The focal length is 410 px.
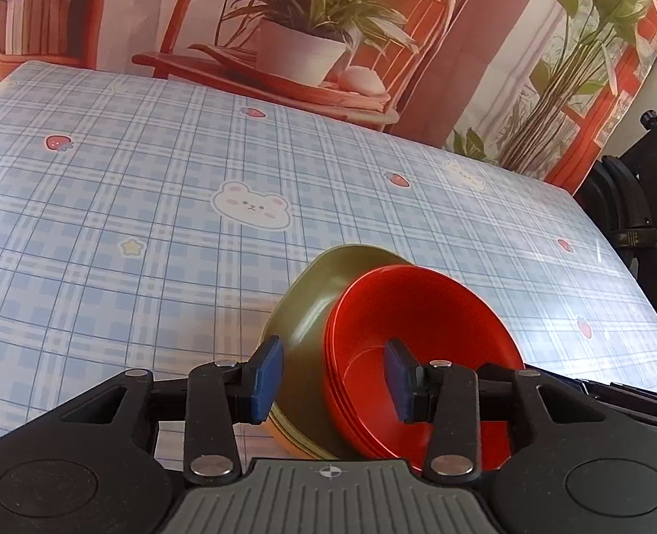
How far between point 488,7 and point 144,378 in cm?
70.0

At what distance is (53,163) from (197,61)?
0.368 metres

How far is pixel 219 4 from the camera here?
48.8 centimetres

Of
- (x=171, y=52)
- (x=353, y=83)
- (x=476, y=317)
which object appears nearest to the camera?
(x=476, y=317)

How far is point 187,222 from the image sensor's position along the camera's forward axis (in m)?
0.290

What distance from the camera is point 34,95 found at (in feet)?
1.060

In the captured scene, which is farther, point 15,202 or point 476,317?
point 15,202

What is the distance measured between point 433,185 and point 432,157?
83 millimetres

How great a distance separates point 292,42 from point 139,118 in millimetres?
305

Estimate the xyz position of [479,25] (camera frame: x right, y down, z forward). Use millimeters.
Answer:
(251, -398, 557)

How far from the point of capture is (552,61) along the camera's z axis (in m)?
0.612

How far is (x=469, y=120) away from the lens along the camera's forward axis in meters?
0.711

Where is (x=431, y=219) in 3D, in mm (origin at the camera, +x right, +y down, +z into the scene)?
(106, -48, 413)

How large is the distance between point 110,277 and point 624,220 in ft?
3.369

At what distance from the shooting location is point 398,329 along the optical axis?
0.723 feet

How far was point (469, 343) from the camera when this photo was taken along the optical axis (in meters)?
0.210

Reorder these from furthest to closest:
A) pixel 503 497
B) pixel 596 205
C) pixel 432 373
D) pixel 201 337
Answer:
pixel 596 205
pixel 201 337
pixel 432 373
pixel 503 497

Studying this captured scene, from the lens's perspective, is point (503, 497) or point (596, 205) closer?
point (503, 497)

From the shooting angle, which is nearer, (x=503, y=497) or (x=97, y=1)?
(x=503, y=497)

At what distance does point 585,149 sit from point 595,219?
0.699ft

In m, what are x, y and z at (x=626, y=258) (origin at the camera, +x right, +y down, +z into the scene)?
(0.712, -0.013, 0.787)

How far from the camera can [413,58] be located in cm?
60.2

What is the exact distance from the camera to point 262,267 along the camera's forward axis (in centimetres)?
28.9
